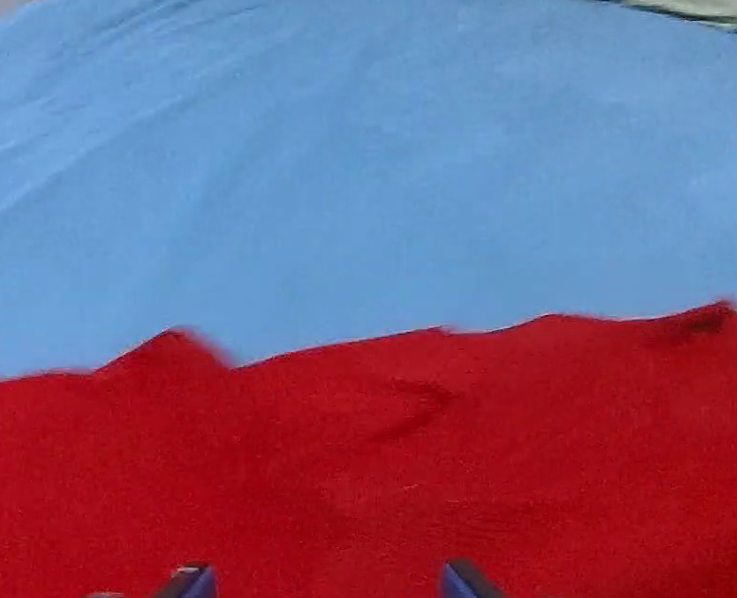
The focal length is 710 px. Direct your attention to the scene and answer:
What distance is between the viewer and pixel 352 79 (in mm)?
553

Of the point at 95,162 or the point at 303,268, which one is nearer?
the point at 303,268

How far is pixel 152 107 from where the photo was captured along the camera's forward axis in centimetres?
48.7

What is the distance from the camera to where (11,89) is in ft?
1.695

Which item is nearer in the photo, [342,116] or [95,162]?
[95,162]

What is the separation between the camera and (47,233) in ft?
1.150

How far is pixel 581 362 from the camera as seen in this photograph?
28.6 cm

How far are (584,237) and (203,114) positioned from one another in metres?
0.271

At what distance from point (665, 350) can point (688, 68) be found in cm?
54.2

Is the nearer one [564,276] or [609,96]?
[564,276]

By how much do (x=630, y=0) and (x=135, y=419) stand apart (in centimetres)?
96.1

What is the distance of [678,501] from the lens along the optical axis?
23.0 centimetres

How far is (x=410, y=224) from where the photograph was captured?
0.374 metres

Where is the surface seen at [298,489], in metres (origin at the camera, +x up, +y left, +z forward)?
(-0.063, 0.023, 0.227)

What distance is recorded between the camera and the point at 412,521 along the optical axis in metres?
0.220

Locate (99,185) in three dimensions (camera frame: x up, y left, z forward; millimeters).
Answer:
(71, 156, 391)

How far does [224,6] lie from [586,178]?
47.6cm

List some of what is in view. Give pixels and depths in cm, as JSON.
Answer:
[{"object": "bed", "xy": [297, 160], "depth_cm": 42.7}]
